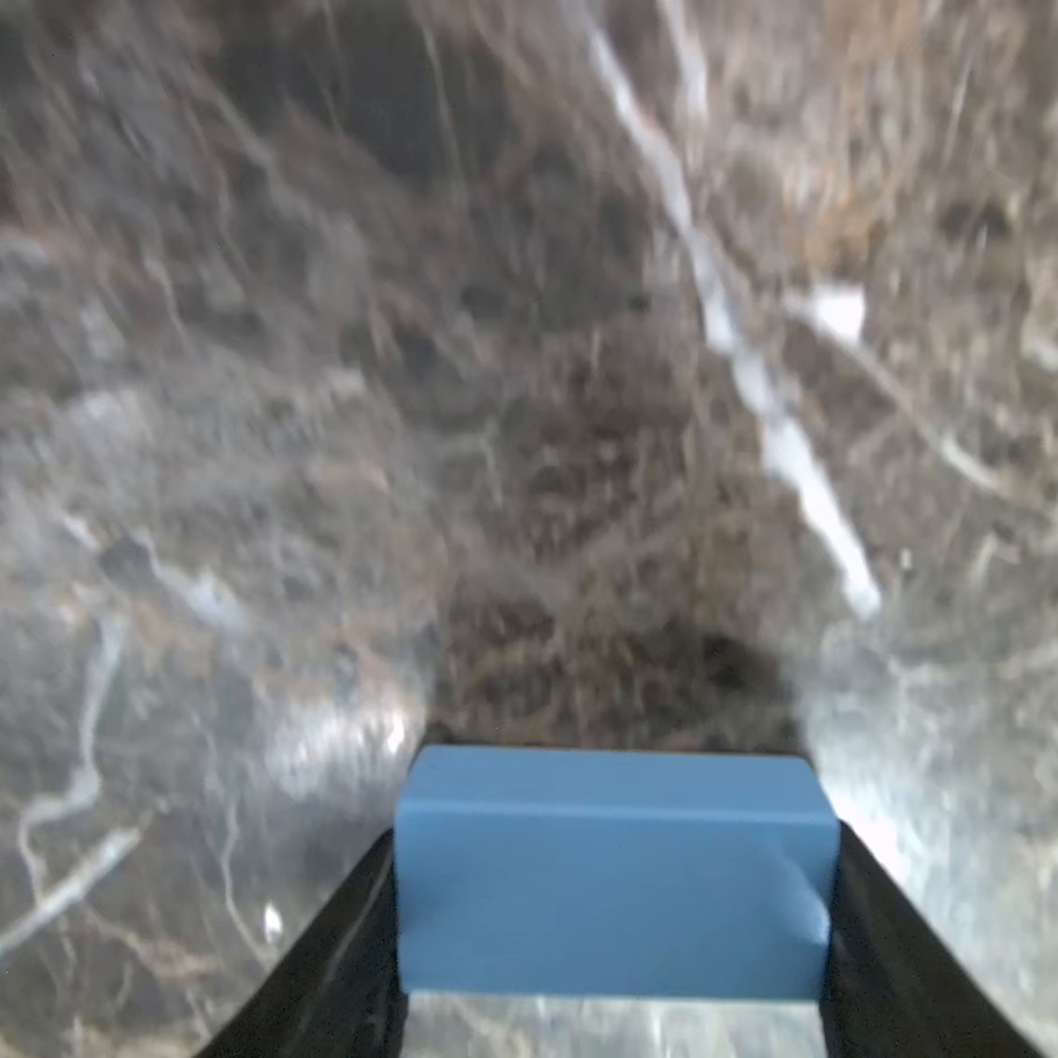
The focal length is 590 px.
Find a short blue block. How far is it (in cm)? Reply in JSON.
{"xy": [586, 872], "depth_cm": 8.1}
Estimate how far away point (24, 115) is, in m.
0.078
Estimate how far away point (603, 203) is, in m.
0.080
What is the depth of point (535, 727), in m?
0.093
